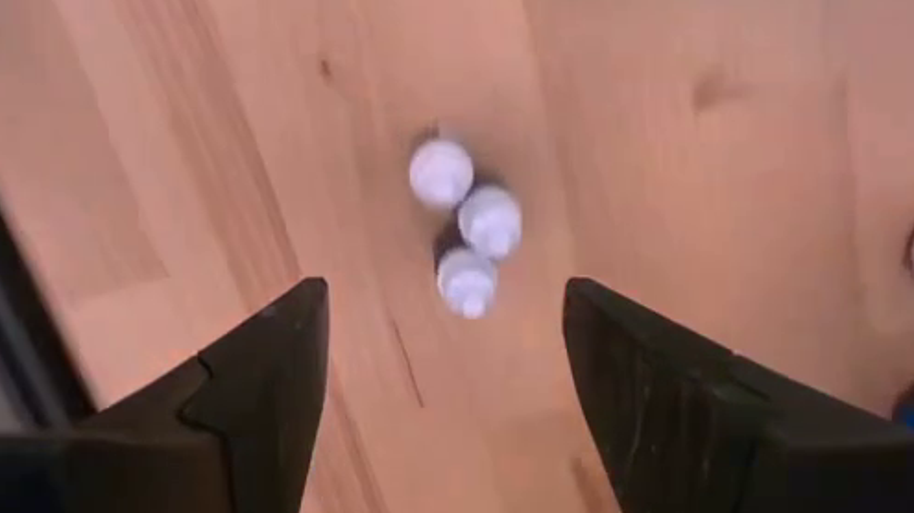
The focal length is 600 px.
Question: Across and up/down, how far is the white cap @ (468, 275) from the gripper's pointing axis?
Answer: 0.3 inches right; 0.8 inches down

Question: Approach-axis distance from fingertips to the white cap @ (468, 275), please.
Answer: Around 2.2 inches

